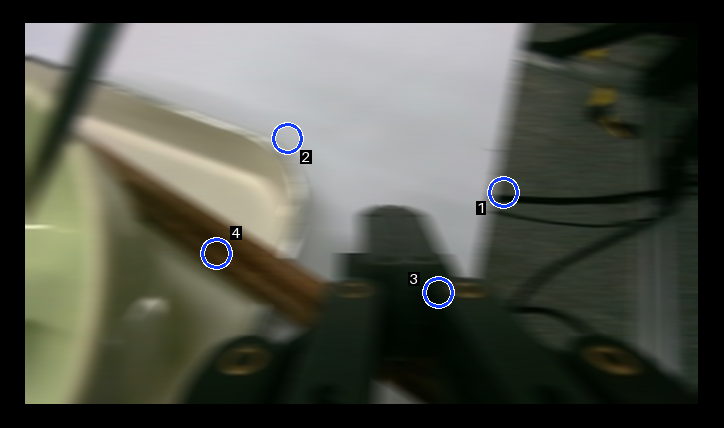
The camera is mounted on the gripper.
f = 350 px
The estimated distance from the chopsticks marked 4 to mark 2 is 6.4 cm.
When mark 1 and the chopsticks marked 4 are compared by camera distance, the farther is mark 1.
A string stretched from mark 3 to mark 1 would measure 83.4 cm.
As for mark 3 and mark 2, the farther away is mark 2.
